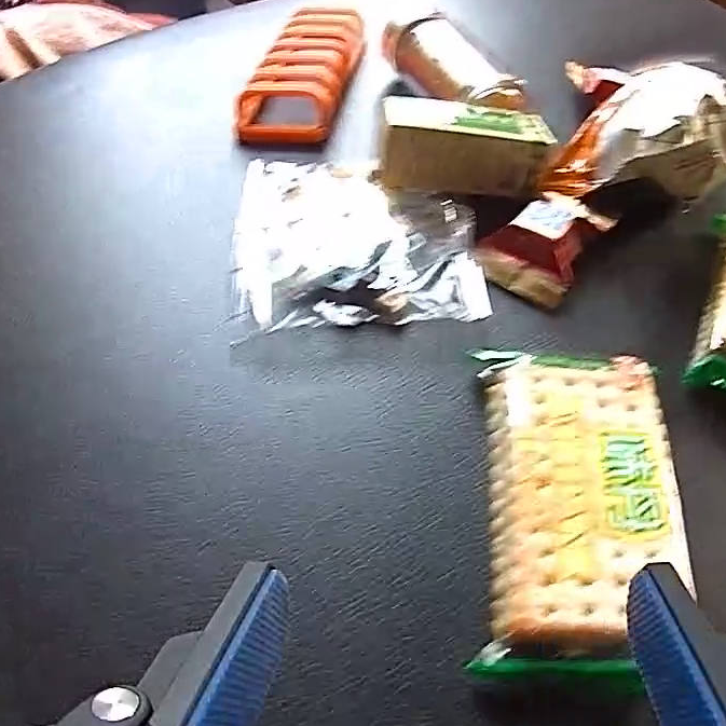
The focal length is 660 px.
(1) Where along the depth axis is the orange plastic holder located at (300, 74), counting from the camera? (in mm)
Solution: It's 310 mm away.
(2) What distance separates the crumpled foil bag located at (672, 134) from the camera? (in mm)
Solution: I'd say 244 mm.
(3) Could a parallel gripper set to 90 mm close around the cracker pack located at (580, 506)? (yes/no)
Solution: yes
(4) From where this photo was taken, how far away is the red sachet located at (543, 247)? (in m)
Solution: Its depth is about 0.248 m.
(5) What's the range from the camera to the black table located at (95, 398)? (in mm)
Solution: 211 mm or so.
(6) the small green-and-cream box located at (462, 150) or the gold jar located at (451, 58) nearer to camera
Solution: The small green-and-cream box, it seems.
